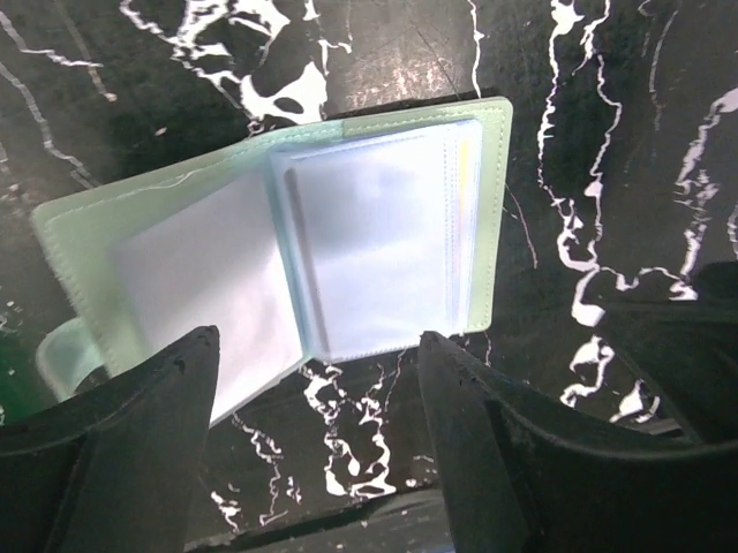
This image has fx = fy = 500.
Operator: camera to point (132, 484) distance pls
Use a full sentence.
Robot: From where the picture was taken, point (132, 484) is about 3 inches away.
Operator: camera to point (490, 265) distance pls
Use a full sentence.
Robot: From where the picture was taken, point (490, 265) is about 8 inches away.
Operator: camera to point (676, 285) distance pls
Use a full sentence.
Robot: From where the picture was taken, point (676, 285) is about 10 inches away.
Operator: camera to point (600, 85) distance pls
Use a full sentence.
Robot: From where the picture was taken, point (600, 85) is about 7 inches away.
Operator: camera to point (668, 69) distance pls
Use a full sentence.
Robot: From where the picture was taken, point (668, 69) is about 7 inches away.
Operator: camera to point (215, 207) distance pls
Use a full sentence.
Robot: From where the picture was taken, point (215, 207) is about 6 inches away.
